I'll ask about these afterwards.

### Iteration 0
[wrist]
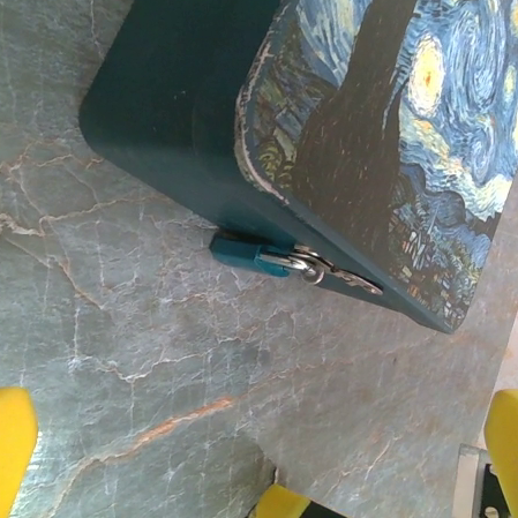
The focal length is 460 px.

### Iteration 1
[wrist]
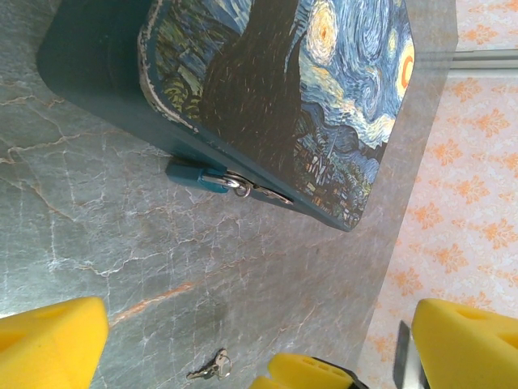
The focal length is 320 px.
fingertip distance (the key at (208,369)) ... 18.2 centimetres.
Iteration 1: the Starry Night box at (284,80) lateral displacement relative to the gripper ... Right: 0.8 centimetres.
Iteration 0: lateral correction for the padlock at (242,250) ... Left: 0.7 centimetres.
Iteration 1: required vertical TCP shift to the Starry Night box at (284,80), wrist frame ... Up: 6.0 centimetres.
